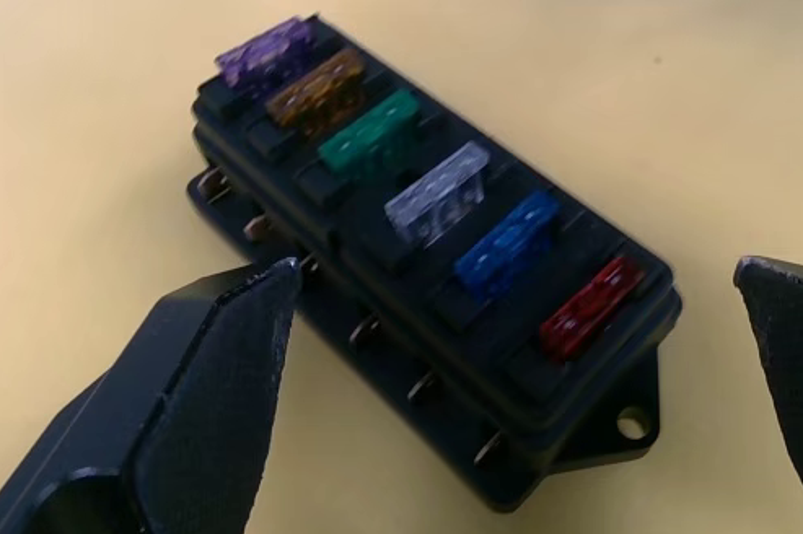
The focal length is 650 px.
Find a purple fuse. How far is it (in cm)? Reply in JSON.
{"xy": [274, 56], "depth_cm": 14.6}
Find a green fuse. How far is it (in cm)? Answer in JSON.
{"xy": [372, 145], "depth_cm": 12.9}
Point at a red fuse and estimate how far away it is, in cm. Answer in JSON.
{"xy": [582, 316], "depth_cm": 10.7}
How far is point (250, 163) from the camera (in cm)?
13.6
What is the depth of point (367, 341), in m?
0.13
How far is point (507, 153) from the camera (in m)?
0.13
